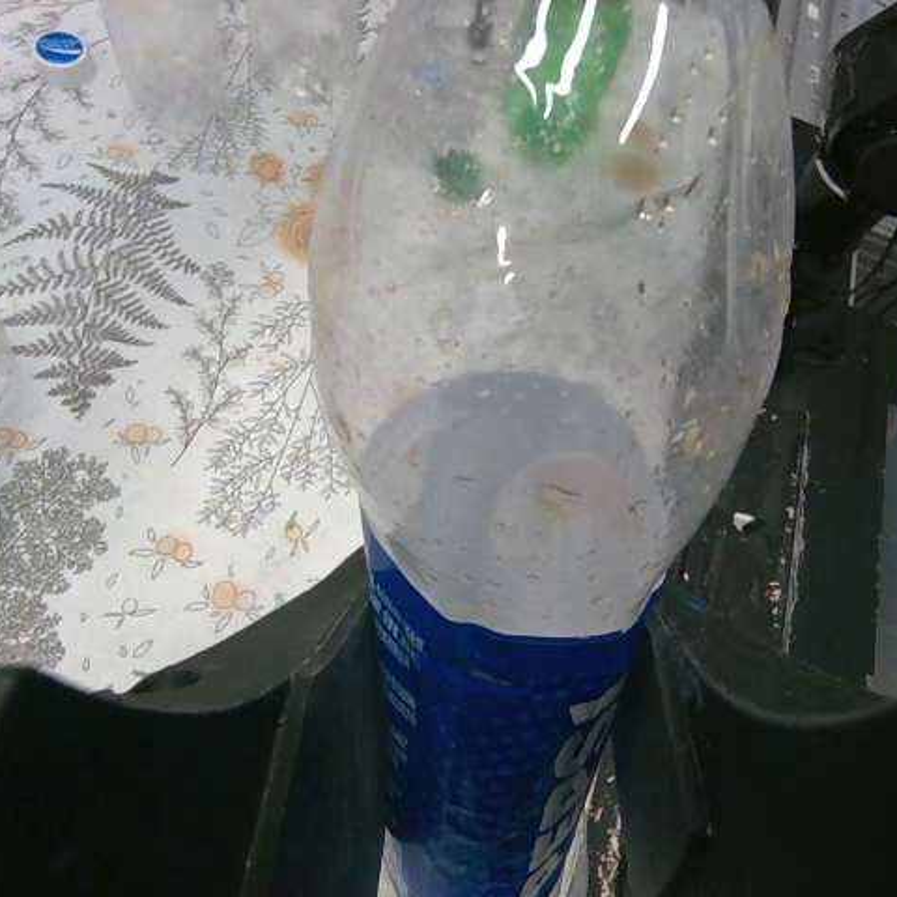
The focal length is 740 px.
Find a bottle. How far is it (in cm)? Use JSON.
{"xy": [554, 228], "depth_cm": 7.1}
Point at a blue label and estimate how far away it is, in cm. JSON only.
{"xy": [60, 47], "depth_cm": 42.1}
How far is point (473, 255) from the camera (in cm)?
7.3
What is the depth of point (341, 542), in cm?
36.6
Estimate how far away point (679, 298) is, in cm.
7.4
